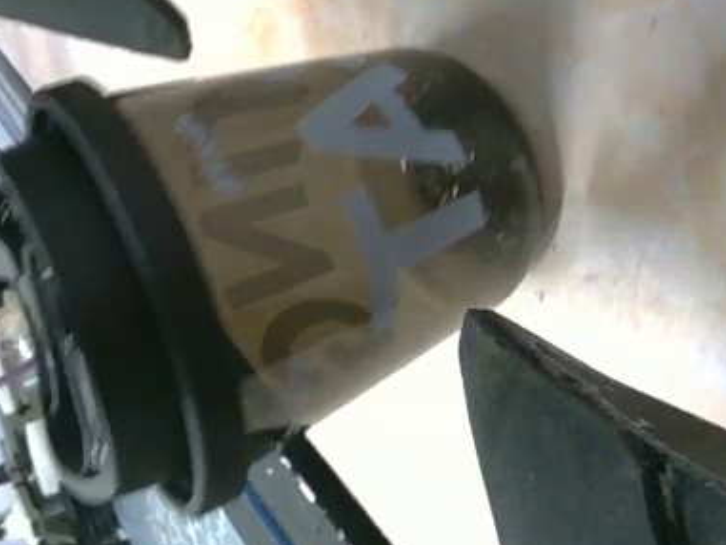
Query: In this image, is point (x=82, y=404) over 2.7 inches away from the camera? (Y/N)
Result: Y
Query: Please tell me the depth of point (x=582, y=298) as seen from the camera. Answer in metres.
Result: About 0.190 metres from the camera.
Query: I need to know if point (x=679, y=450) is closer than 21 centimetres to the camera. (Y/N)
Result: Y
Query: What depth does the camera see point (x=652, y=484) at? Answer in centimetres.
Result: Somewhere near 8.8 centimetres.
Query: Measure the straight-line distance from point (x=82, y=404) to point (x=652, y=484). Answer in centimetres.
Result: 9.2 centimetres or so.
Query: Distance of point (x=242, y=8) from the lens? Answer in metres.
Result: 0.272 metres.
